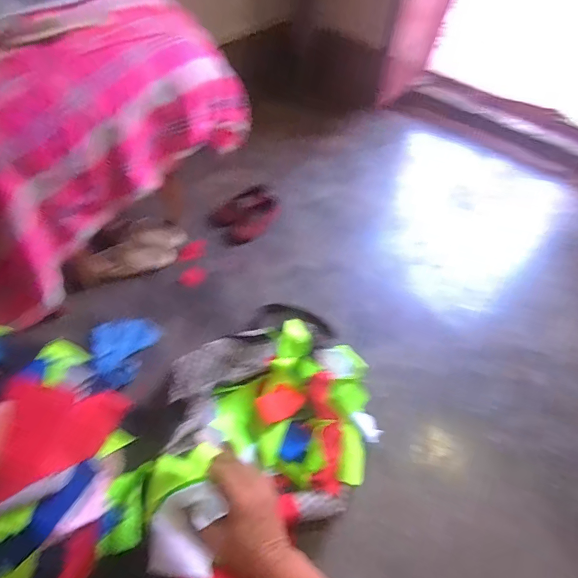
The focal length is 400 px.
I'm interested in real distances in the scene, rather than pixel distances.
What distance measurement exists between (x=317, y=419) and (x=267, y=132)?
1.314 meters

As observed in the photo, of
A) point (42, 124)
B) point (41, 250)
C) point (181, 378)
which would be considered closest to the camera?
point (42, 124)

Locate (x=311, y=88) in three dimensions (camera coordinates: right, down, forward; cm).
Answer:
(9.6, -85.8, 172.3)

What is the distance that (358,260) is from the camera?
1.275 meters

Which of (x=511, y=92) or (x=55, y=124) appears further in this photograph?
(x=511, y=92)

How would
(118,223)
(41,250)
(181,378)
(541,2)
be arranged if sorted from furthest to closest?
1. (541,2)
2. (118,223)
3. (181,378)
4. (41,250)

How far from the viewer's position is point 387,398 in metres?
0.991

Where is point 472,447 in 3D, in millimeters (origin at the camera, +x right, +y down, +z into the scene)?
(436, 376, 956)

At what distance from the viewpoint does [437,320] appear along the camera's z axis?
1203mm

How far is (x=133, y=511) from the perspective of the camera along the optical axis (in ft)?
1.827

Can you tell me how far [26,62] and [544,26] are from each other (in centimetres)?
202.5

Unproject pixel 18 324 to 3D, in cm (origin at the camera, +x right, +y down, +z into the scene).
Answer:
(-54.9, 7.2, 81.8)

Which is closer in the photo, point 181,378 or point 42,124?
point 42,124

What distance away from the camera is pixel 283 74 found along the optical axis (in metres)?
1.685

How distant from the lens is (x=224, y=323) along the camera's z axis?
3.699 ft

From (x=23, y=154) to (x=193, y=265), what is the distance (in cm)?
55.8

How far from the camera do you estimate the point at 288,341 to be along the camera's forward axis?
3.336 ft

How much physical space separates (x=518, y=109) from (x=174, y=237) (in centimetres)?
146.2

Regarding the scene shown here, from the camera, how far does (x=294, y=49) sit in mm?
1650

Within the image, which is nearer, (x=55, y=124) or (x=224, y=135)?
(x=55, y=124)

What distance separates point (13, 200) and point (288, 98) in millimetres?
1312

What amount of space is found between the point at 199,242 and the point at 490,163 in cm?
126.3

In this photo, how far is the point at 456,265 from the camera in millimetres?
1318
